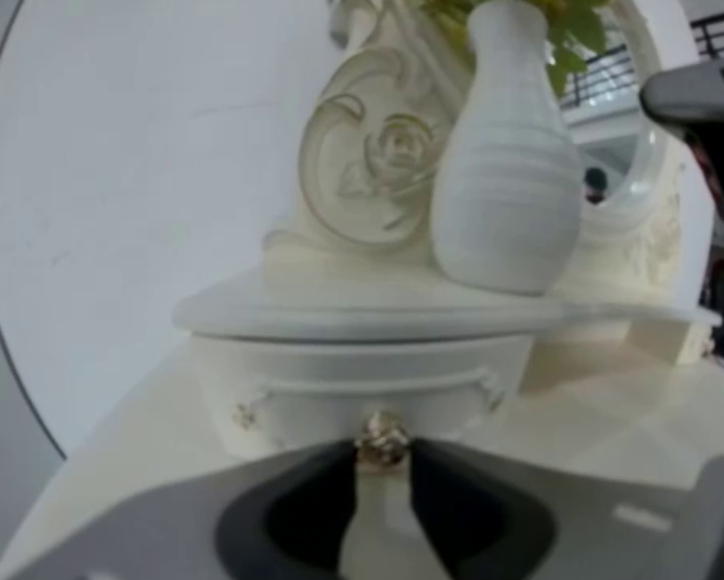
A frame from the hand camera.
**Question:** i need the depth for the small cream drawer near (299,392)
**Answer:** The small cream drawer near (299,392) has a depth from the camera of 10.1 cm.

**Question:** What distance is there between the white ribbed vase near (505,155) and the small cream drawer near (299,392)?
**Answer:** The straight-line distance between the white ribbed vase near (505,155) and the small cream drawer near (299,392) is 15.3 cm.

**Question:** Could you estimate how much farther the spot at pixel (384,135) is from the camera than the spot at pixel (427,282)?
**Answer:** Seen from the camera, the spot at pixel (384,135) lies further off than the spot at pixel (427,282) by about 3.2 cm.

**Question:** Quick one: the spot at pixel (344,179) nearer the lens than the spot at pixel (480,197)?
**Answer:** No

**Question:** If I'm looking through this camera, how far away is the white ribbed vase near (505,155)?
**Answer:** Along the camera's viewing axis, the white ribbed vase near (505,155) is 10.5 cm out.

